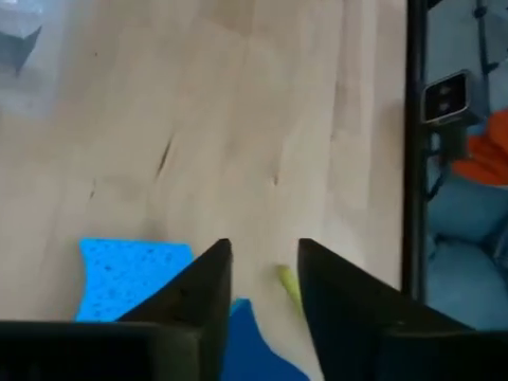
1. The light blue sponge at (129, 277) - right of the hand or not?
no
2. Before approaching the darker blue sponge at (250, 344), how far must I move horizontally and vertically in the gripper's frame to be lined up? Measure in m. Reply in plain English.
To line the gripper up with the darker blue sponge at (250, 344) in its own frame, it should move 0.008 meters to the right and 0.116 meters down.
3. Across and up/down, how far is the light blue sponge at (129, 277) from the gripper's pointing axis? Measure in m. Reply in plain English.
In the gripper's own frame, pointing the fingers straight at the light blue sponge at (129, 277) calls for a shift of 0.063 meters to the left and 0.056 meters down.
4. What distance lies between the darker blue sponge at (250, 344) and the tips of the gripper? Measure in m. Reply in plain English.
The distance separating the darker blue sponge at (250, 344) from the fingertips is 0.144 meters.
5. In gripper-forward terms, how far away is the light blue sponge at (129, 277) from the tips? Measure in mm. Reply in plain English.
The forward offset of the light blue sponge at (129, 277) from the gripper's fingertips along the approach axis is 70 millimeters.
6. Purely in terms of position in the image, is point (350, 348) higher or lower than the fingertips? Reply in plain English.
Point (350, 348) is lower in the image.
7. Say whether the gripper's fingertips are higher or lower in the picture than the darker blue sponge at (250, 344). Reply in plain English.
The gripper's fingertips are higher in the picture.
